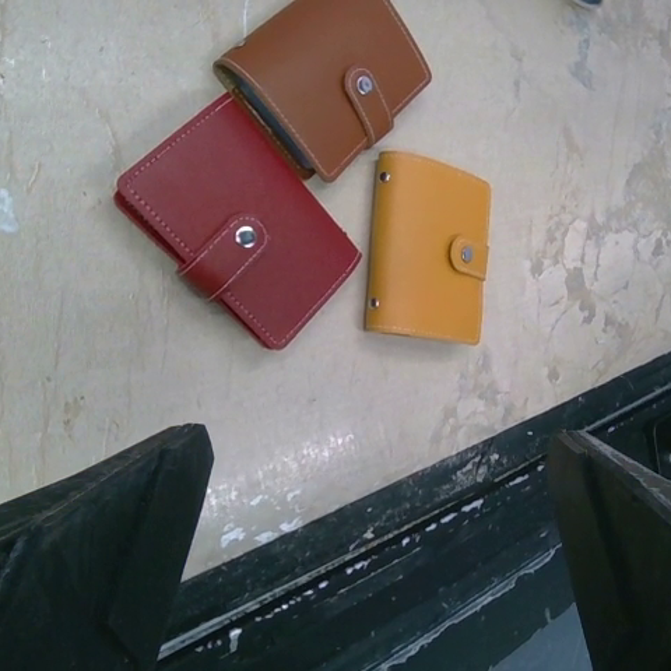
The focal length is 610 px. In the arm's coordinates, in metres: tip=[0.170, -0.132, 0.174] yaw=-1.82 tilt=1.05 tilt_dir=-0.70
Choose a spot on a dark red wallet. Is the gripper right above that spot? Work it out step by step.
Dark red wallet: at (213, 195)
Spot straight below the gripper: (173, 404)
Error right in the picture: about 0.008 m
Error up in the picture: about 0.096 m
Picture right, in the arm's axes = (cos(yaw), sin(yaw)) = (cos(-1.82), sin(-1.82)) = (-0.247, -0.969)
Picture up, in the arm's axes = (-sin(yaw), cos(yaw)) = (0.969, -0.247)
Move = error right * picture right + error up * picture up = 0.008 * (-0.247, -0.969) + 0.096 * (0.969, -0.247) = (0.091, -0.031) m
New position = tip + move = (0.170, -0.132) + (0.091, -0.031) = (0.261, -0.163) m
Distance to move = sqrt(0.091^2 + (-0.031)^2) = 0.096 m
Lined up (within 0.02 m)? 0.096 >= 0.02, so no
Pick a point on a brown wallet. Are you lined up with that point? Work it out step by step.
Brown wallet: at (327, 69)
Spot straight below the gripper: (173, 404)
Error right in the picture: about 0.065 m
Error up in the picture: about 0.172 m
Picture right, in the arm's axes = (cos(yaw), sin(yaw)) = (cos(-1.82), sin(-1.82)) = (-0.247, -0.969)
Picture up, in the arm's axes = (-sin(yaw), cos(yaw)) = (0.969, -0.247)
Move = error right * picture right + error up * picture up = 0.065 * (-0.247, -0.969) + 0.172 * (0.969, -0.247) = (0.151, -0.105) m
New position = tip + move = (0.170, -0.132) + (0.151, -0.105) = (0.321, -0.237) m
Distance to move = sqrt(0.151^2 + (-0.105)^2) = 0.184 m
Lined up (within 0.02 m)? 0.184 >= 0.02, so no
